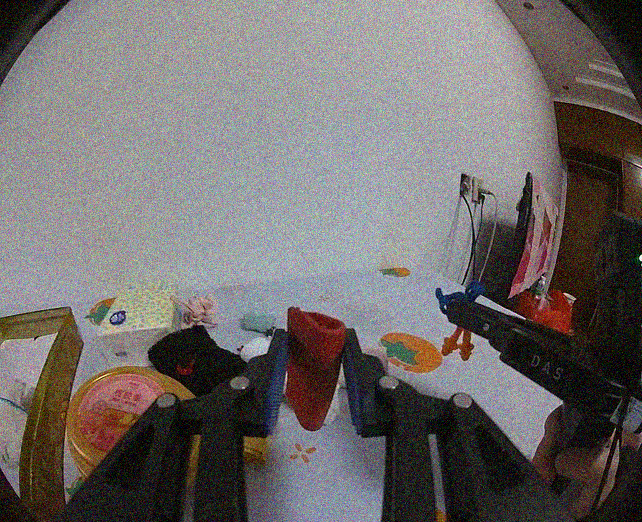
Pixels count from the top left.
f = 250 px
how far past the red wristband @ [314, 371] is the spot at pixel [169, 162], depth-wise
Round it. ~20 centimetres.
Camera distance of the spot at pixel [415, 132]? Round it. ~50 centimetres.
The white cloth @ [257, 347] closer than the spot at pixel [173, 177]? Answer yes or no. Yes.
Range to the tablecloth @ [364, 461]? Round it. ~15 centimetres.
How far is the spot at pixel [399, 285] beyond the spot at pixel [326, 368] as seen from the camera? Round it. ~40 centimetres.
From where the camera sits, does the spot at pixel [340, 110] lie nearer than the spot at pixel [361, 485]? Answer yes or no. No.
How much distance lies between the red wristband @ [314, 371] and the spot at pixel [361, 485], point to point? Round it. ~11 centimetres.
